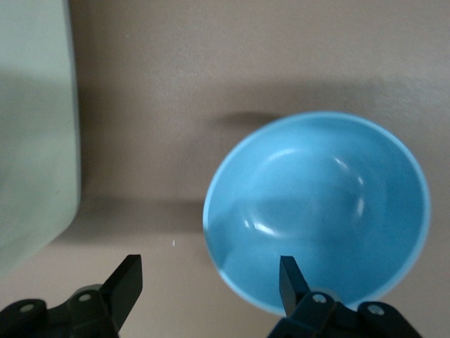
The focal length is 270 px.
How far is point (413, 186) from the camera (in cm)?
16.7
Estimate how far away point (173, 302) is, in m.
0.250
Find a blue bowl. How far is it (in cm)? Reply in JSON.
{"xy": [320, 211], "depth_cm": 20.6}
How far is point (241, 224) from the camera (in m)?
0.201
